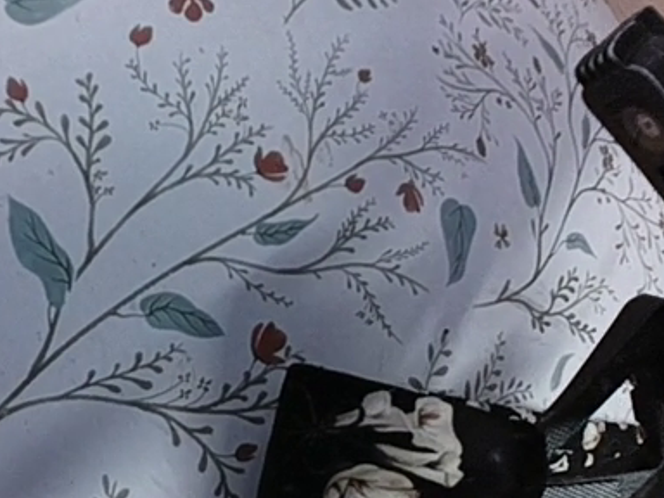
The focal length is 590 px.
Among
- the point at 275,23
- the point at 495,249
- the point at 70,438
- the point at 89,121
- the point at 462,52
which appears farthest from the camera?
the point at 462,52

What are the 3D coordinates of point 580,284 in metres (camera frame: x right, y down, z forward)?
(0.116, 0.016, 0.260)

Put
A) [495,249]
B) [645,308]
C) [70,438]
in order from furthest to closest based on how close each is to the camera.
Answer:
[495,249] > [645,308] > [70,438]

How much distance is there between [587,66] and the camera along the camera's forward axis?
0.441ft

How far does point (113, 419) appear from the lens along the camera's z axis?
0.132 m

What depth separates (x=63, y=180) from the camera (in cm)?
13.8

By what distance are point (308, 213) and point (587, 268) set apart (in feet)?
0.518

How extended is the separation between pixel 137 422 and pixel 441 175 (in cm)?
14.1

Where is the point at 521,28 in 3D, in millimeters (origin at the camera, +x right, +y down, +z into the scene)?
(101, -115, 287)

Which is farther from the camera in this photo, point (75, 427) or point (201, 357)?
point (201, 357)

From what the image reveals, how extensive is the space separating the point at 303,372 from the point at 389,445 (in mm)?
28

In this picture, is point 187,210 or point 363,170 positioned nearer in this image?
point 187,210

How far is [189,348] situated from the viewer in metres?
0.147

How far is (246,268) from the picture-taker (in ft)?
0.534

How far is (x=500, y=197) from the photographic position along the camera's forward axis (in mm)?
237

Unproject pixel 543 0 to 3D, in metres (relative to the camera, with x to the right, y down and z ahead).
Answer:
(0.128, -0.145, 0.314)

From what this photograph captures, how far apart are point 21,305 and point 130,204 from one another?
0.039m

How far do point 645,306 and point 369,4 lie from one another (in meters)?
0.151

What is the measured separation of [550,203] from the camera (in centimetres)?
26.0

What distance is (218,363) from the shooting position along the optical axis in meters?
0.151

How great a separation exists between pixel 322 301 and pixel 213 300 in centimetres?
3.5

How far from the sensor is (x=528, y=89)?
274mm

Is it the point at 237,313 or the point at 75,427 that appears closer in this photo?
the point at 75,427
